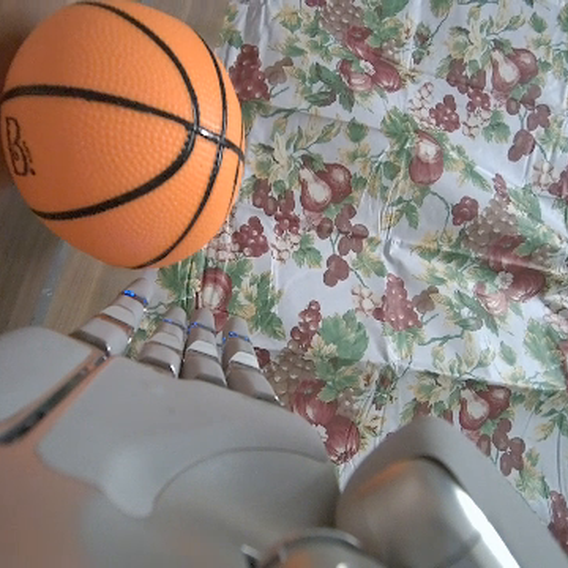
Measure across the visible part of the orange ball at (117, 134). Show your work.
True size ≈ 9.7 cm
Opposite edges: (2, 134), (243, 134)
Size in the image = 243 − 2 = 241 px
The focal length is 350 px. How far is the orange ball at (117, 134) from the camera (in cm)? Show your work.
Depth = focal length × true size / size in the image = 350 × 9.7 / 241 = 14.1 cm
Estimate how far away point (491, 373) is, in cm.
54.3
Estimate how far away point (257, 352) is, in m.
0.508
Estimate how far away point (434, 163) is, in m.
0.557
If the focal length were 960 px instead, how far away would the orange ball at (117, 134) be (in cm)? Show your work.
Depth = focal length × true size / size in the image = 960 × 9.7 / 241 = 38.6 cm
